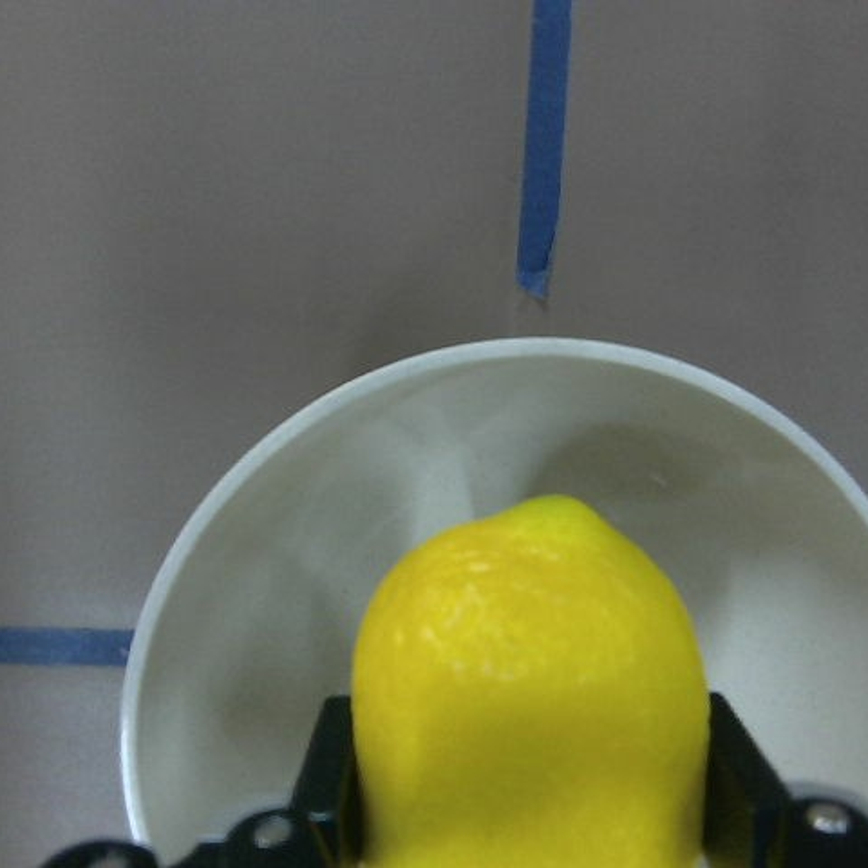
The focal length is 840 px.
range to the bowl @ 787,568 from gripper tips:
7 centimeters
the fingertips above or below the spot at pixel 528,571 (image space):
below
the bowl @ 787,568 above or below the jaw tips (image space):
above
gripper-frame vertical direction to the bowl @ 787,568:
up
